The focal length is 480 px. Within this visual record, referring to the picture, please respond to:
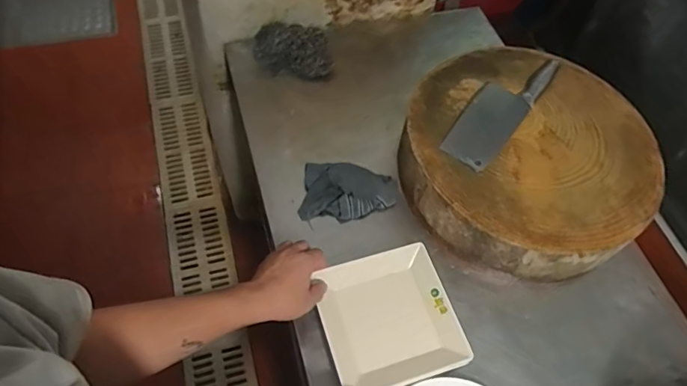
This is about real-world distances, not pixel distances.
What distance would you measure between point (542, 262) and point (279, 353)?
1.55 meters

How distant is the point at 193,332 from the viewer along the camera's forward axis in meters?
0.55

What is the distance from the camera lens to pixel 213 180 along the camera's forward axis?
1.87 m

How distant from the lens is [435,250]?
804 millimetres

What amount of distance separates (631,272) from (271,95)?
72.6 cm

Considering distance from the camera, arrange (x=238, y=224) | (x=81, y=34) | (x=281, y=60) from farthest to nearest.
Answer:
1. (x=81, y=34)
2. (x=238, y=224)
3. (x=281, y=60)

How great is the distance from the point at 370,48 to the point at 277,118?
0.965 ft

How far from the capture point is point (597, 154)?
0.81 m

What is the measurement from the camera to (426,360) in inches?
26.77

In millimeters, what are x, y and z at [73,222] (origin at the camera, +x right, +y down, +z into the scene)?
(-990, 108, 1779)

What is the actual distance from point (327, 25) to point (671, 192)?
152.0cm

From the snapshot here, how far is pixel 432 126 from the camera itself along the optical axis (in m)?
0.81

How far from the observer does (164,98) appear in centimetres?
214.2

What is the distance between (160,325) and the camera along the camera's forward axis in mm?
529

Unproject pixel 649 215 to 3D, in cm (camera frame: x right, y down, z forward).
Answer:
(46.4, 3.3, 73.3)

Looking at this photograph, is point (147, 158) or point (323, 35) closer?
point (323, 35)

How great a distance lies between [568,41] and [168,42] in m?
1.83

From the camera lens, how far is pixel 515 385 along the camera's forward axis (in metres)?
0.71

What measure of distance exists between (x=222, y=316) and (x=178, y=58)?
2.05 metres

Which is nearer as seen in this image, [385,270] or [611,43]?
[385,270]

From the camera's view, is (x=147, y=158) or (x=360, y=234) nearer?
(x=360, y=234)

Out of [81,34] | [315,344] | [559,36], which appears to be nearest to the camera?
[315,344]

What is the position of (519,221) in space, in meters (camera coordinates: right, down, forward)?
(0.258, 0.042, 0.711)
